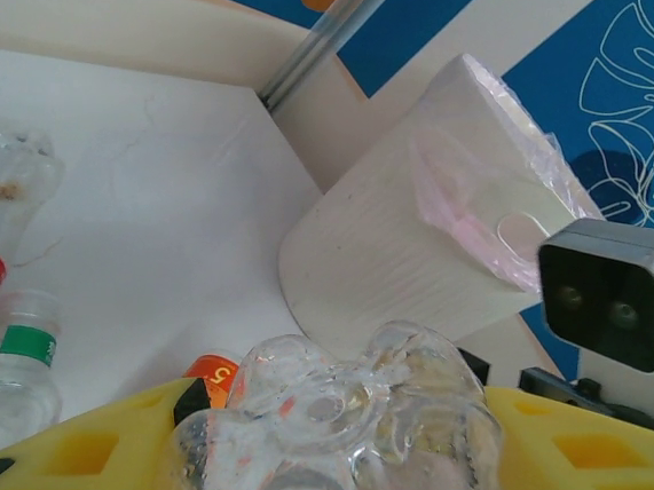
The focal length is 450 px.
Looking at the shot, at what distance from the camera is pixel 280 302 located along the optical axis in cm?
51.0

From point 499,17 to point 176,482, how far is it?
2.257 feet

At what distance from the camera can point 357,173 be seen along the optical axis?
0.465m

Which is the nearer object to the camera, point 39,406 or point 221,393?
point 39,406

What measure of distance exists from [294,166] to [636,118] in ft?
1.525

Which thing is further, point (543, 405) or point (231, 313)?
point (231, 313)

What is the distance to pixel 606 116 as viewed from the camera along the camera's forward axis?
55.9 cm

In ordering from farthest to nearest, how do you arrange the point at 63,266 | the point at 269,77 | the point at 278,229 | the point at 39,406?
the point at 269,77 > the point at 278,229 > the point at 63,266 > the point at 39,406

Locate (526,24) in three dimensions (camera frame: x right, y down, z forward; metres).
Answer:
(0.267, -0.295, 0.587)

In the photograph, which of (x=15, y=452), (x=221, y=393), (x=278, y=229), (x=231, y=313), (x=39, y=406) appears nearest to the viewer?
(x=15, y=452)

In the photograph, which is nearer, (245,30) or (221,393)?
(221,393)

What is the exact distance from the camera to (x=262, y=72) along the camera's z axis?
737 millimetres

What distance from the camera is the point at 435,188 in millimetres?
370

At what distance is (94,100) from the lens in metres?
0.484

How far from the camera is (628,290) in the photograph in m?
0.133

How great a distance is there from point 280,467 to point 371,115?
70.8 centimetres

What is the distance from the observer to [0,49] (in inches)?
17.15

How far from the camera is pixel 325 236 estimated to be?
1.568 feet

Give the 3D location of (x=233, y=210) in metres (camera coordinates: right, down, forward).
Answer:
(-0.112, -0.042, 0.544)

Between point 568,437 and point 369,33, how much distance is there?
732 millimetres

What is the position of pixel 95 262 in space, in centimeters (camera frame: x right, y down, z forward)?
(-19.5, 1.5, 38.3)

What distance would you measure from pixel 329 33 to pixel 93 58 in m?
0.357

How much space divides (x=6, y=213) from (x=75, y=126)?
13.5cm
